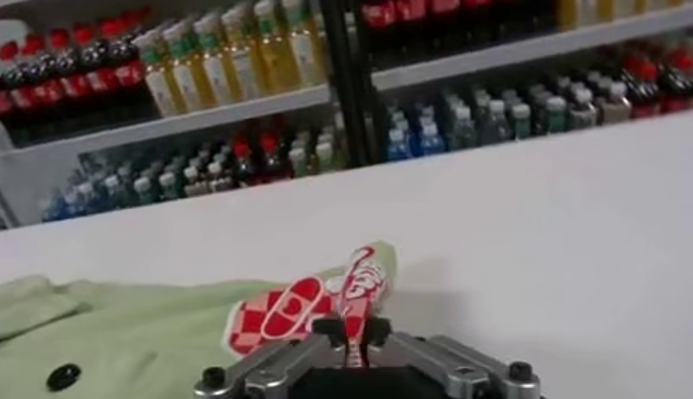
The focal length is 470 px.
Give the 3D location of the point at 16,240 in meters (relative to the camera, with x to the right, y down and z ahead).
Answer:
(-0.324, 0.040, 0.448)

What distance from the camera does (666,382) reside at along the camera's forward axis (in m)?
0.183

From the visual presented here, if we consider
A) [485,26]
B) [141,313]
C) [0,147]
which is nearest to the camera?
[141,313]

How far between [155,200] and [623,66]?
1.243 metres

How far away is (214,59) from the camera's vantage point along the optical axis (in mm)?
1113

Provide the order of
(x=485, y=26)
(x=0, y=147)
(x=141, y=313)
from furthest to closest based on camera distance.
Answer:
(x=0, y=147) → (x=485, y=26) → (x=141, y=313)

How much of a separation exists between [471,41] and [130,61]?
0.806 meters

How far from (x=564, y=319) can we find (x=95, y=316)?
286mm

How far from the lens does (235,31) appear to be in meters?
1.097

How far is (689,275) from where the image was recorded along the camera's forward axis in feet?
0.765

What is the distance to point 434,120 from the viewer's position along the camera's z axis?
1228 millimetres

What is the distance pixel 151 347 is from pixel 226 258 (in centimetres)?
8.8

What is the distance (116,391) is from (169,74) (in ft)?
3.379

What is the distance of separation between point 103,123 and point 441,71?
0.849 meters

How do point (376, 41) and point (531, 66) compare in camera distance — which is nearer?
point (376, 41)

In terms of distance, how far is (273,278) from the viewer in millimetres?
304

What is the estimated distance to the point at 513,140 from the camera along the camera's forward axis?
1.145 metres

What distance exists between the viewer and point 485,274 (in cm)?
26.6

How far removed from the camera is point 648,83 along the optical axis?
108.1 cm

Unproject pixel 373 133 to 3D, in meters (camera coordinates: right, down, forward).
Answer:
(0.062, -0.150, 1.078)

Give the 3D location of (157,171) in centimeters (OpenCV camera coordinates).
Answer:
(-53.8, -7.9, 132.1)

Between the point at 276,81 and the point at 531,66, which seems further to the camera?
the point at 531,66
